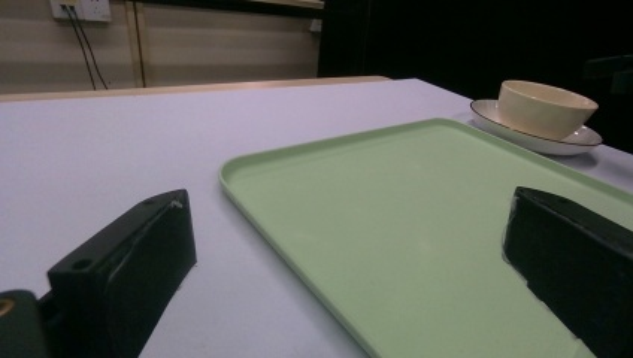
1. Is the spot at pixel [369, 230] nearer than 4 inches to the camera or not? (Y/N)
N
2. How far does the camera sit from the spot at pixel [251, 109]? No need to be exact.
17 inches
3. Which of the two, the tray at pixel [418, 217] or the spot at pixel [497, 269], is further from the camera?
the tray at pixel [418, 217]
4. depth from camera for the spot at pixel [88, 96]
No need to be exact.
17 inches
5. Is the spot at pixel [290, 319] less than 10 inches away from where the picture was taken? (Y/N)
Y
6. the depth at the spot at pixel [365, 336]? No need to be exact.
6 inches
